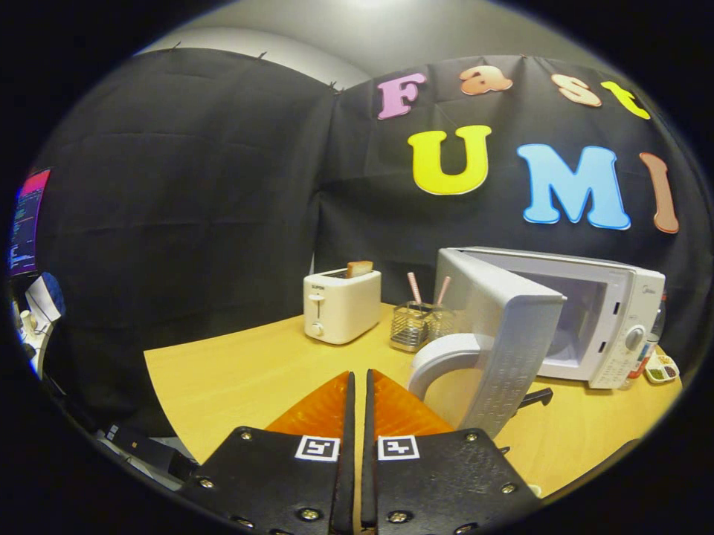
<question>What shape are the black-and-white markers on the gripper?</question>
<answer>Square</answer>
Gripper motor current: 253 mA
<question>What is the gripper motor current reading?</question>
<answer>253 mA</answer>
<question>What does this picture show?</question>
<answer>A gripper faces a wooden table holding a toaster with bread, a wire basket and an open microwave, with colourful letters on a black curtain behind.</answer>
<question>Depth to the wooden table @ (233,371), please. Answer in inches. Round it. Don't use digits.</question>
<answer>fourteen inches</answer>
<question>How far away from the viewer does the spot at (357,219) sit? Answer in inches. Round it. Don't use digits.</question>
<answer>thirty-seven inches</answer>
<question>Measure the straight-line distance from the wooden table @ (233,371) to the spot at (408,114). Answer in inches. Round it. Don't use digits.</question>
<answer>forty-four inches</answer>
